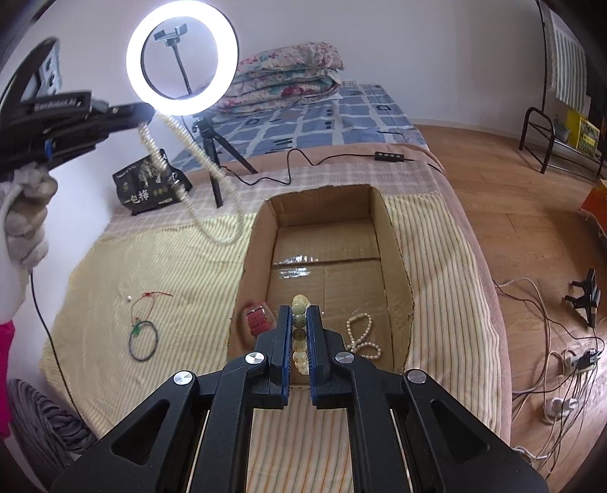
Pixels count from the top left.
Relative to the camera, is the yellow striped cloth at (151,258) nearer than the red watch at (258,318)? (Y/N)
N
Relative to the camera, is the black bag at (151,182) nearer than point (258,426)? (Y/N)
N
Relative to the camera, is the tripod at (211,140) nearer than the open box at (394,242)? (Y/N)
N
Relative to the camera, is point (449,188) nearer than point (458,135)? (Y/N)
Y
Relative to the camera, is point (356,87) nearer than point (302,362)? (Y/N)
N
Relative to the camera, is point (367,335) nearer than point (249,101)? (Y/N)
Y
Please give distance of the red watch at (258,318) from the tripod at (211,140).
~40.7 cm
